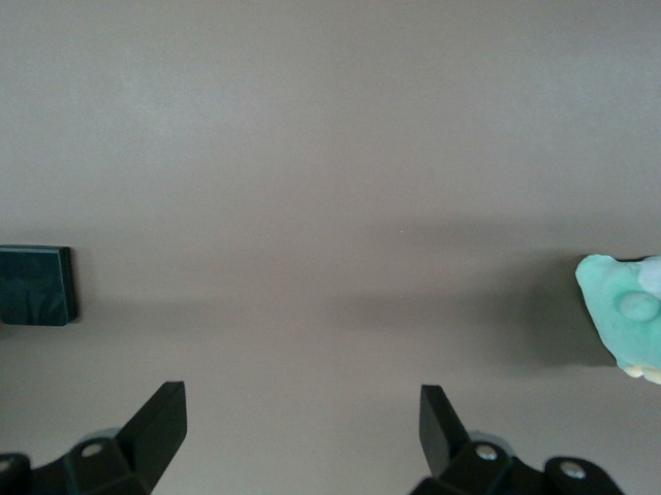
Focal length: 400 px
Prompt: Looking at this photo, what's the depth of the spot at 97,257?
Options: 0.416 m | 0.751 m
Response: 0.416 m

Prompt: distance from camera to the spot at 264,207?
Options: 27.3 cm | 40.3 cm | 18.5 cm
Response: 40.3 cm

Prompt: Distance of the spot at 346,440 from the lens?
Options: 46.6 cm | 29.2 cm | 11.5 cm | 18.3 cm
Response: 46.6 cm

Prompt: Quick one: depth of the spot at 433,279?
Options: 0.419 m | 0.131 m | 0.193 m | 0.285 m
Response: 0.419 m

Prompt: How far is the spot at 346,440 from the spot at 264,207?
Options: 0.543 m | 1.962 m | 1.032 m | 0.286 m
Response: 0.286 m

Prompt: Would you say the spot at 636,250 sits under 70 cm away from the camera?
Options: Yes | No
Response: Yes

